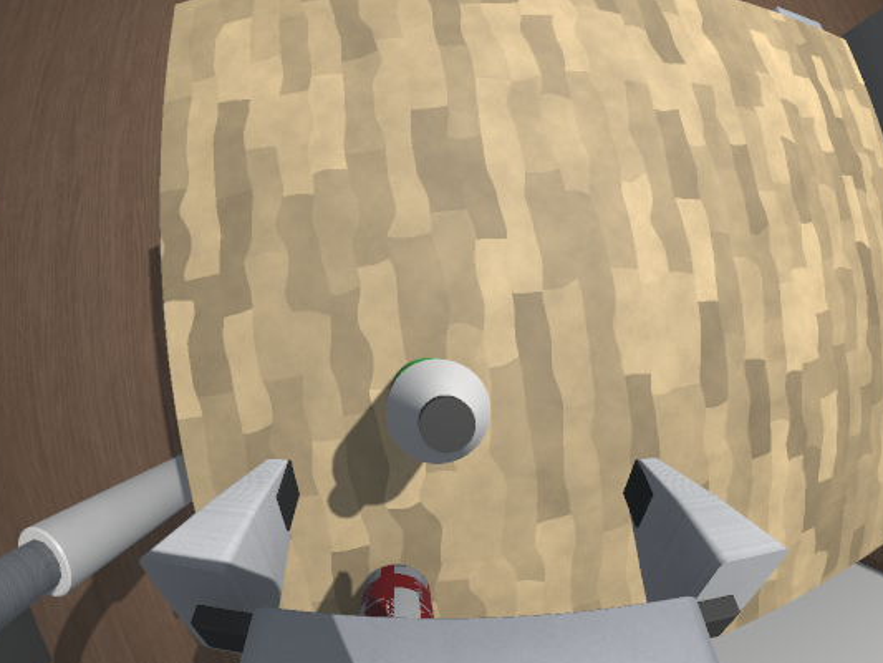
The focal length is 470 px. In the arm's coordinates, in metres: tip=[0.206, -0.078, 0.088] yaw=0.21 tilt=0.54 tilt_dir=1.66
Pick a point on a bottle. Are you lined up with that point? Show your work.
Bottle: pixel (439, 413)
Going straight down, the gripper lands at: (435, 424)
Offset right in the picture ≈ 0.002 m
Offset up in the picture ≈ 0.006 m
Picture right, in the arm's axes = (cos(yaw), sin(yaw)) = (cos(0.21), sin(0.21)) = (0.978, 0.208)
Picture up, in the arm's axes = (-sin(yaw), cos(yaw)) = (-0.208, 0.978)
Move = offset right × picture right + offset up × picture up = 0.002 × (0.978, 0.208) + 0.006 × (-0.208, 0.978) = (0.001, 0.006) m
Goal = tip + move = (0.206, -0.078) + (0.001, 0.006) = (0.207, -0.072) m
Distance to move = √(0.001² + 0.006²) = 0.006 m
Lined up (within 0.02 m)? 0.006 < 0.02, so yes
